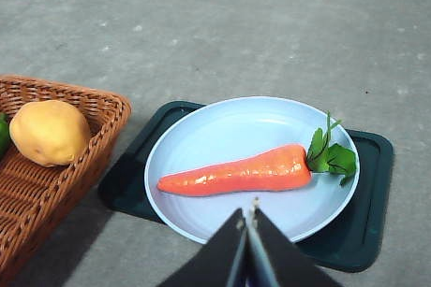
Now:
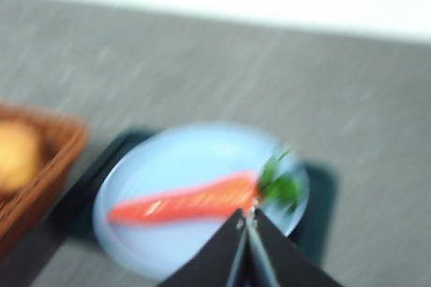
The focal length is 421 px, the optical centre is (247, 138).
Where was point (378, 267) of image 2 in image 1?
out of view
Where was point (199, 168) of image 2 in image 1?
[244, 139]
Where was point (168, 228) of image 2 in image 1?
[216, 201]
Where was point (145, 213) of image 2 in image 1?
[192, 185]
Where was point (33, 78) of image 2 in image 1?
[73, 54]
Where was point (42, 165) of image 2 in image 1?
[88, 139]
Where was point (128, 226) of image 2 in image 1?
[177, 197]
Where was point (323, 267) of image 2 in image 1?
[382, 240]
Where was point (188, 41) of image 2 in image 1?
[225, 9]
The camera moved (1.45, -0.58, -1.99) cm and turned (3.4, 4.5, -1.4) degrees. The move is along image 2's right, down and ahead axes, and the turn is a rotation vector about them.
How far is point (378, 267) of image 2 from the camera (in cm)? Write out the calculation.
Match in image 1: out of view, so can't triangulate
Depth ≈ 37.8 cm
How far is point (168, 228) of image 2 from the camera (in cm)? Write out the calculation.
Match in image 1: (216, 201)
Lens distortion: small
Corrected for the turn = (216, 201) rotated by (-3.4, -4.5, 1.4) degrees = (180, 226)
Disparity in x = 180 - 168 = 12 px
Pixels from centre = 180 - 247 = -67 px
Depth = (focal length · move right - pixels from centre · move ahead) / disparity = (421 · 1.45 - (-67) · (-1.99)) / 12 = (610.45 - 133.33) / 12 = 477.12 / 12 = 39.8 cm
